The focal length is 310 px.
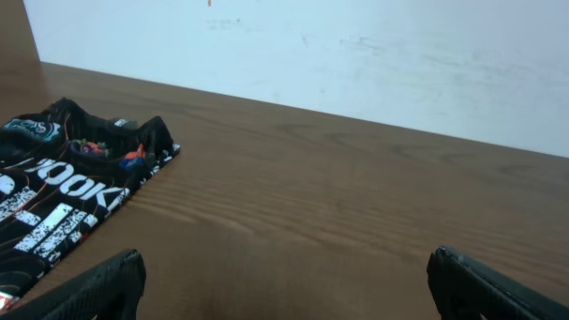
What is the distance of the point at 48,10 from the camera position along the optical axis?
0.57 metres

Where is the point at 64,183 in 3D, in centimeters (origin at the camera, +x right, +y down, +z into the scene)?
(-22.2, 2.4, 30.6)

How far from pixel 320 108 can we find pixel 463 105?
277mm

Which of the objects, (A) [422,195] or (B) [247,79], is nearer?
(A) [422,195]

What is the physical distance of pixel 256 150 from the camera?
463 mm

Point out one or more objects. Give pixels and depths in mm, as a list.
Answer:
- jersey (61, 189): 300 mm

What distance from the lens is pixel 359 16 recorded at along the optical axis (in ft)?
1.71

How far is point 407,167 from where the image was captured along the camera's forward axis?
48.6 centimetres

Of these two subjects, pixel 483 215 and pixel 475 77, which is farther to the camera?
pixel 475 77

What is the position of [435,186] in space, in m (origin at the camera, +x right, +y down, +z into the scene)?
(0.226, 0.039, 0.453)

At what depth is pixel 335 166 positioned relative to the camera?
45.7cm

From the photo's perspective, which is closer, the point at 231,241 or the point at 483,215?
the point at 231,241

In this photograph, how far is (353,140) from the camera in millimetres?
538

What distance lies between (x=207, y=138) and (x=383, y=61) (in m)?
0.34

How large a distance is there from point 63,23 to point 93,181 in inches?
17.56

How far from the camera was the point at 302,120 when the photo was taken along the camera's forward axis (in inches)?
22.56

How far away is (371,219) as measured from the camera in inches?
14.59

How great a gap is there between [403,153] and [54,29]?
70.2cm
